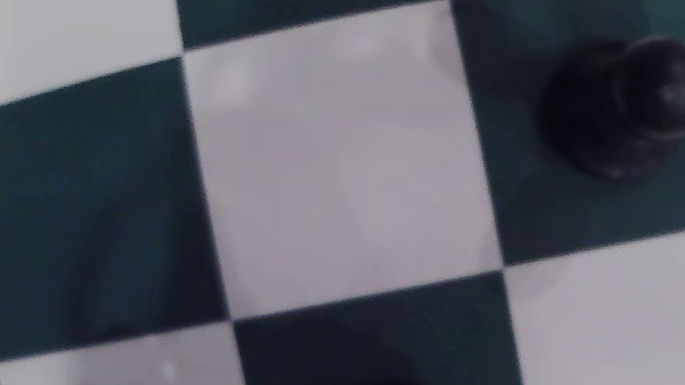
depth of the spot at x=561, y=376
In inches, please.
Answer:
4.9 inches
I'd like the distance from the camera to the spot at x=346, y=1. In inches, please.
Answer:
5.0 inches
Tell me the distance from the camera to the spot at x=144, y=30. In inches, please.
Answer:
5.1 inches
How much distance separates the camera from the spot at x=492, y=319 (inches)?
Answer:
4.9 inches
